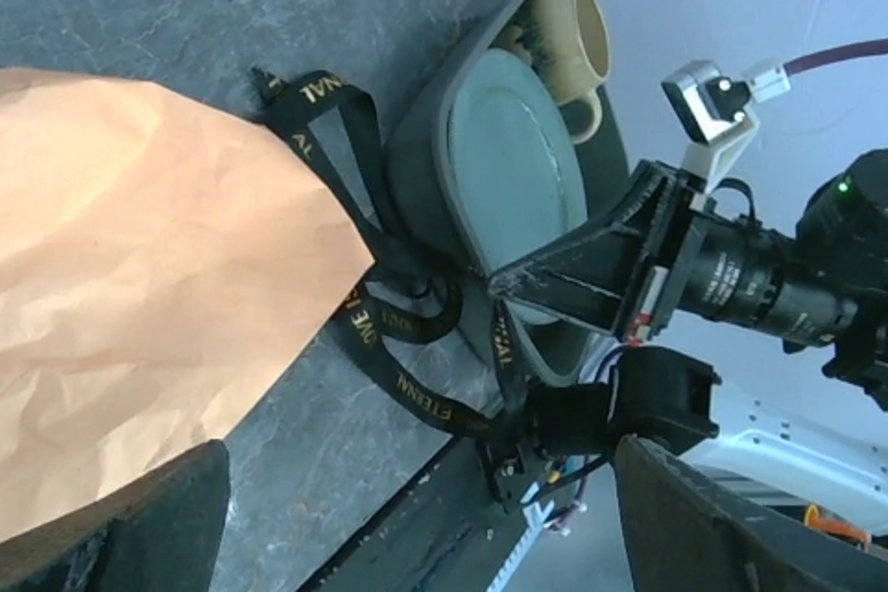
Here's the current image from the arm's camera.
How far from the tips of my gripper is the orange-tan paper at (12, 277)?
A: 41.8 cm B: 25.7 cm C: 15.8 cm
C: 15.8 cm
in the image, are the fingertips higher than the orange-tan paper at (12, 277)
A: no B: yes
A: no
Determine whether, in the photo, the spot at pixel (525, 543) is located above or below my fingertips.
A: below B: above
A: below
